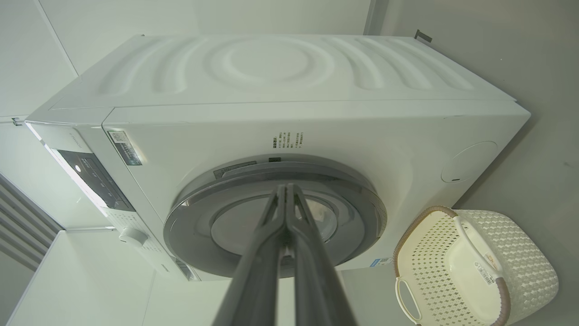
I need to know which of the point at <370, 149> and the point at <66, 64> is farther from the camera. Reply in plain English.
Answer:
It would be the point at <66, 64>.
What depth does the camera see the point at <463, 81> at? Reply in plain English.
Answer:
Looks like 44.3 centimetres.
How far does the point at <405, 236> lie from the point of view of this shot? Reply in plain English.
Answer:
Maybe 55.1 centimetres.
